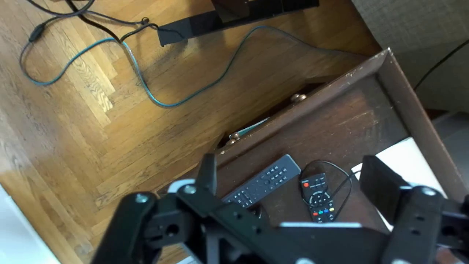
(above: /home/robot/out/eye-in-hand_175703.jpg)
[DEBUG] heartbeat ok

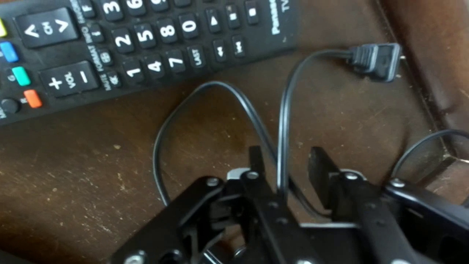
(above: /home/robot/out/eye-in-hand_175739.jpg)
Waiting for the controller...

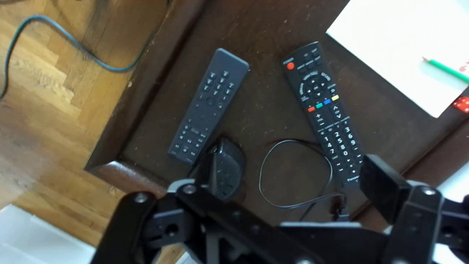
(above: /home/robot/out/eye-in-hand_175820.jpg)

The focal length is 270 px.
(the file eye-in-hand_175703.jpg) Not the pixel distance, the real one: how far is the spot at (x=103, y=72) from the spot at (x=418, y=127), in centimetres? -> I get 124.9 cm.
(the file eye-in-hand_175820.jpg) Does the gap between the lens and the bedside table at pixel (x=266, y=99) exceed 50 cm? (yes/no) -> No.
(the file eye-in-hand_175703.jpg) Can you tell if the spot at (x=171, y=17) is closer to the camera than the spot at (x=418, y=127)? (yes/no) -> No.
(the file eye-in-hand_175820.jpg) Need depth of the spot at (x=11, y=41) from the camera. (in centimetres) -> I'd estimate 105.7 cm.
